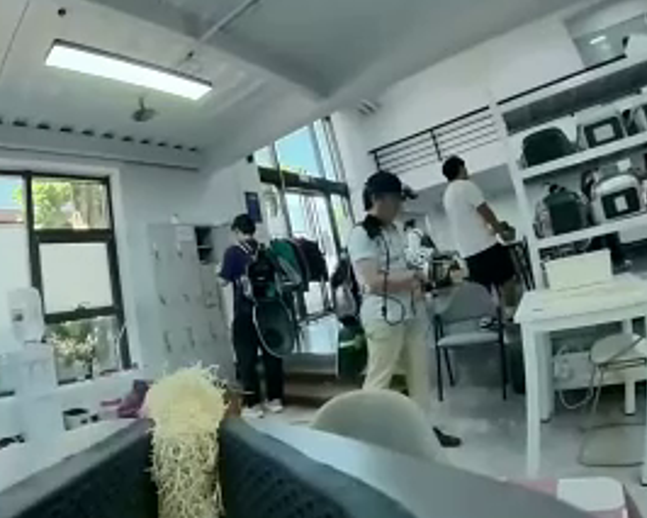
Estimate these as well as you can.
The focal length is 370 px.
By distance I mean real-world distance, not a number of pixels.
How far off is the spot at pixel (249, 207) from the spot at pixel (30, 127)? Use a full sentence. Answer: From the spot at pixel (30, 127) to the spot at pixel (249, 207) it is 119.1in.
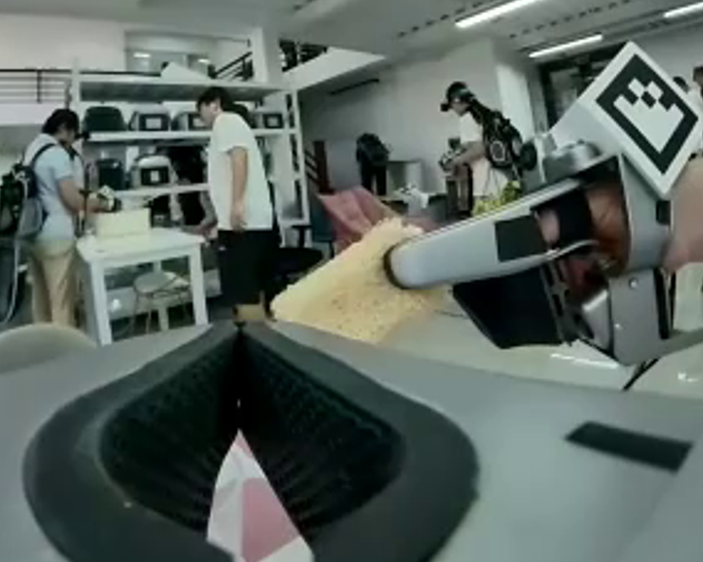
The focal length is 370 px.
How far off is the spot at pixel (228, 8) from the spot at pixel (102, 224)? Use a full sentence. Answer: From the spot at pixel (102, 224) to the spot at pixel (228, 8) it is 103.4in.
